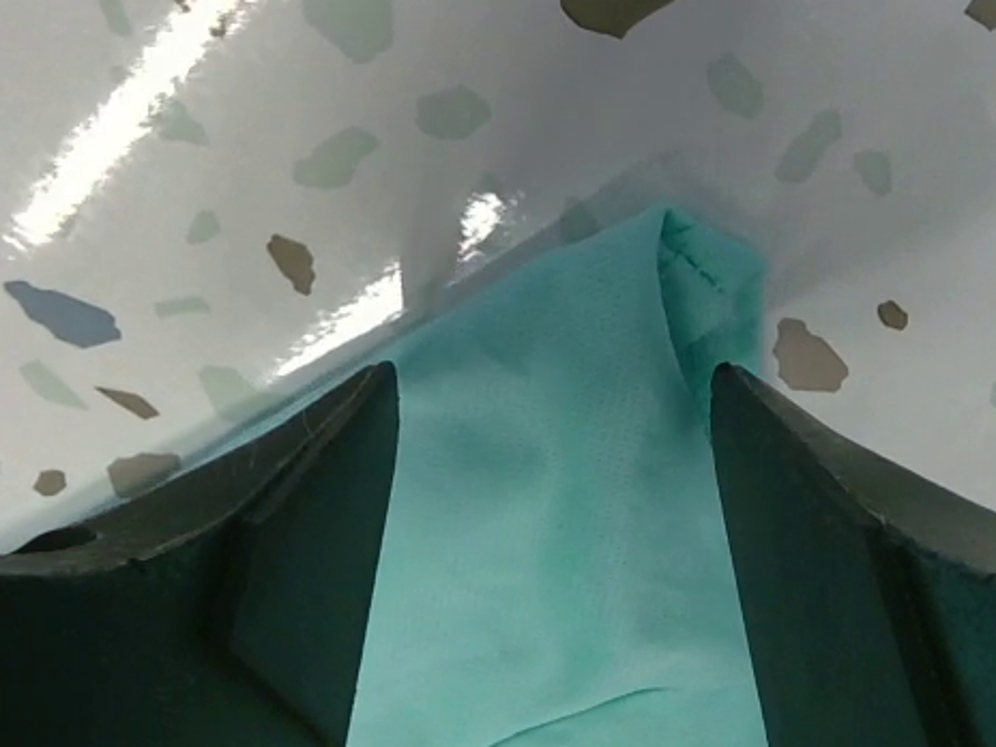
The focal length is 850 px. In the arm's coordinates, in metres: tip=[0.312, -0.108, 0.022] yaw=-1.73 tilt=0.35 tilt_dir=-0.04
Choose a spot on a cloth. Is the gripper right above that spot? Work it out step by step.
Cloth: pixel (554, 636)
Going straight down, the gripper lands at: (553, 367)
Offset right in the image ≈ 0.000 m
Offset up in the image ≈ -0.072 m
Image right, in the arm's axes = (cos(yaw), sin(yaw)) = (cos(-1.73), sin(-1.73)) = (-0.159, -0.987)
Image up, in the arm's axes = (-sin(yaw), cos(yaw)) = (0.987, -0.159)
Move = offset right · image right + offset up · image up = 0.000 · (-0.159, -0.987) + (-0.072) · (0.987, -0.159) = (-0.071, 0.011) m
New position = tip + move = (0.312, -0.108) + (-0.071, 0.011) = (0.241, -0.097) m
Distance to move = √((-0.071)² + 0.011²) = 0.072 m
Lined up (within 0.02 m)? 0.072 ≥ 0.02, so no
